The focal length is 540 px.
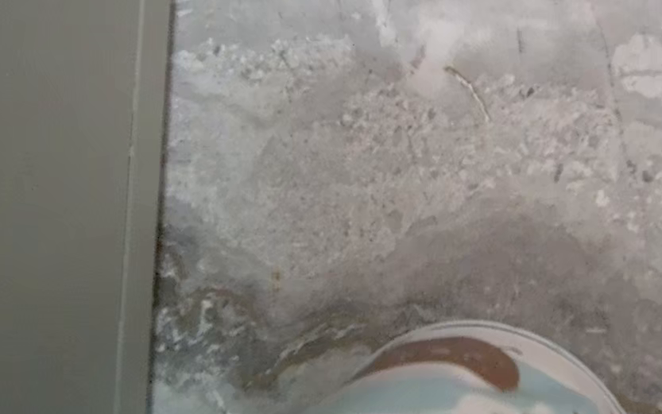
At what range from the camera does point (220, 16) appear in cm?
14.0

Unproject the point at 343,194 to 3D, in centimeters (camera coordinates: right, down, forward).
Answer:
(0.4, -0.3, 12.6)

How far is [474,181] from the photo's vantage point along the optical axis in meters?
0.115

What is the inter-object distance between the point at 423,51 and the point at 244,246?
0.060 m

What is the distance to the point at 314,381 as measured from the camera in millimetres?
127

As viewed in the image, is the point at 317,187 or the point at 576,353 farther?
the point at 317,187

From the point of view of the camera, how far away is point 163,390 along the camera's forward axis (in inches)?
5.54

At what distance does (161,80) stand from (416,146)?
64mm

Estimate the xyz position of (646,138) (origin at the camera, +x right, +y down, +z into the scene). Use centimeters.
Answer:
(6.7, -1.4, 10.1)

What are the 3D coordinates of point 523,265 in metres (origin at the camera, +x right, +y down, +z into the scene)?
(0.042, 0.012, 0.110)

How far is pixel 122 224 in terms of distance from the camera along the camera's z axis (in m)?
0.133

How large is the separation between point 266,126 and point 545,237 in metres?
0.070

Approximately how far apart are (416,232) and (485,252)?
1.6 centimetres

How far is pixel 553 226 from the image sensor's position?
108 millimetres

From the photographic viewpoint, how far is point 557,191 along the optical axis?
10.8 centimetres

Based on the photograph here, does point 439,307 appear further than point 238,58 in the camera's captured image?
No

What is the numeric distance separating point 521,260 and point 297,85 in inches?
2.56

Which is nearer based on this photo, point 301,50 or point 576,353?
point 576,353

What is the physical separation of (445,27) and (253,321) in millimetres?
78

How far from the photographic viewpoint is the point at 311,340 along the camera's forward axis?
12.8 centimetres

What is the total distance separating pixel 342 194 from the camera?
0.415ft
